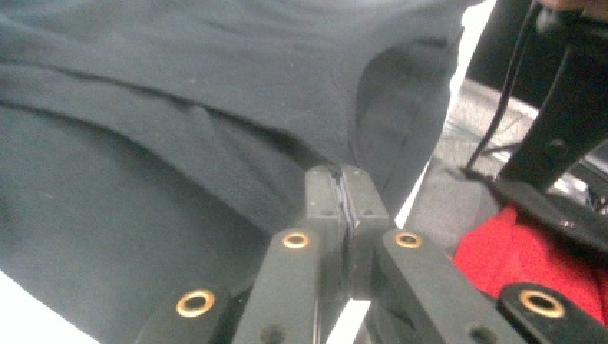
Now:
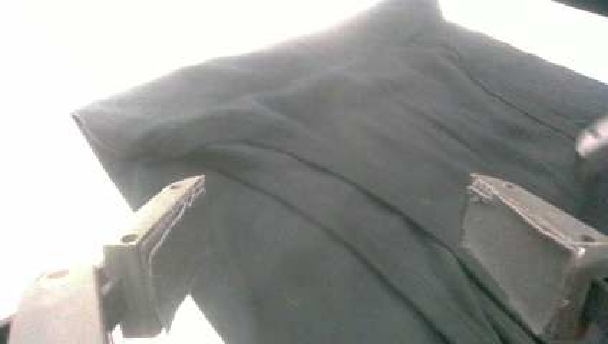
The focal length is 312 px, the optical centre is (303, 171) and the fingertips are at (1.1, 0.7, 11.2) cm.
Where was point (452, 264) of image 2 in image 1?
[202, 118]
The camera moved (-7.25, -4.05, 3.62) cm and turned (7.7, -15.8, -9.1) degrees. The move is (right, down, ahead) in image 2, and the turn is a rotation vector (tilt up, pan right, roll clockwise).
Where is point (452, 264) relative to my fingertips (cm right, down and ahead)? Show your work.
Match in image 1: (202, 118)
Lens distortion: small
Without the rotation = (202, 118) rotated by (-7.7, 15.8, 9.1) degrees = (298, 154)
Shift in x = 298 - 452 = -154 px
Pixels from centre = 298 - 303 = -5 px
Depth = (focal length * move right - pixels from centre * move ahead) / shift = (312 * (-7.25) - (-5) * 3.62) / (-154) = (-2262 - (-18.1)) / (-154) = -2243.9 / (-154) = 14.6 cm
Right of the camera = (x - centre x) * depth / focal length = (452 - 303) * 14.6 / 312 = 7.0 cm
Down from the camera = (y - centre y) * depth / focal length = (264 - 171) * 14.6 / 312 = 4.4 cm
Offset = (right, down, depth) - fingertips = (7.0, 4.4, 14.6) - (1.1, 0.7, 11.2) = (5.9, 3.7, 3.4) cm
Between the fingers? no
